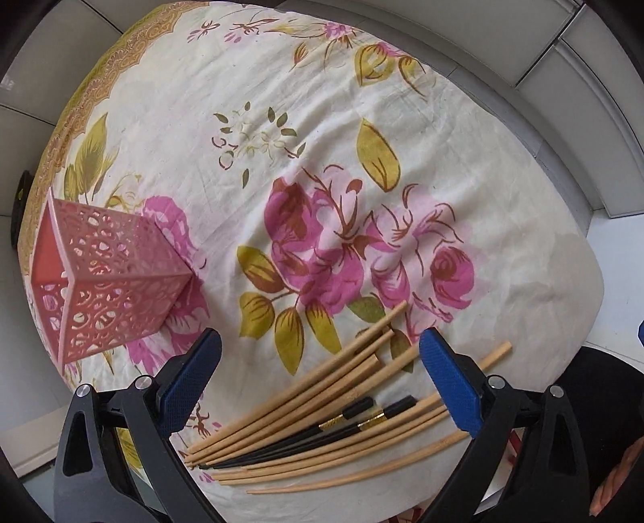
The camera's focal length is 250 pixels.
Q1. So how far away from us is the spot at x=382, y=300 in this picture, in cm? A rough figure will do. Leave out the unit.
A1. 14

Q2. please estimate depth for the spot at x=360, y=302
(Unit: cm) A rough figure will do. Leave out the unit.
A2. 15

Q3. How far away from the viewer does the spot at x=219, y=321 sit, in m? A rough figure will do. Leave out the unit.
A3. 0.16

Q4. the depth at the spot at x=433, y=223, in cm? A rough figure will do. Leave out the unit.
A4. 14

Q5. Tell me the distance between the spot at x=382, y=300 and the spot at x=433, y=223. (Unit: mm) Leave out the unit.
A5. 56

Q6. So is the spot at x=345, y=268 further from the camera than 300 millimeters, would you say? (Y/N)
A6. N

